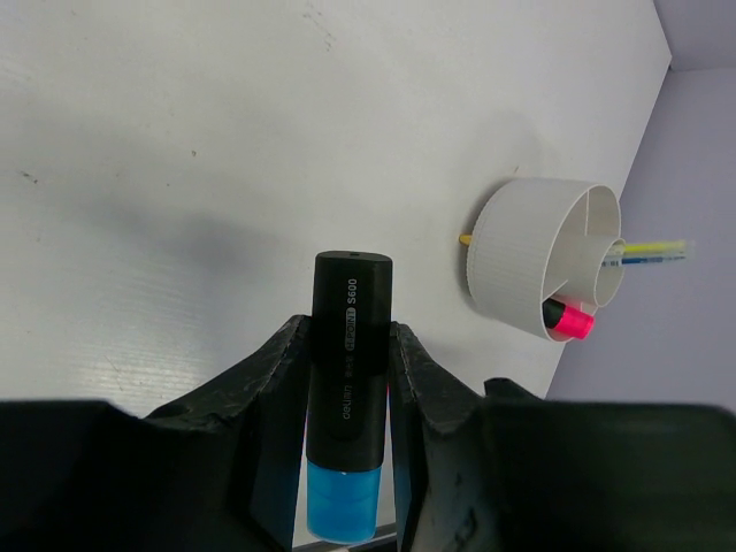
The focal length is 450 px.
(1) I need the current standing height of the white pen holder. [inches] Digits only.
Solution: 4.5
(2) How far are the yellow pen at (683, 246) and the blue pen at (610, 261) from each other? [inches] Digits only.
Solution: 2.2
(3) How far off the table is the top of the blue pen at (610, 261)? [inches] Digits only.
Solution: 6.2
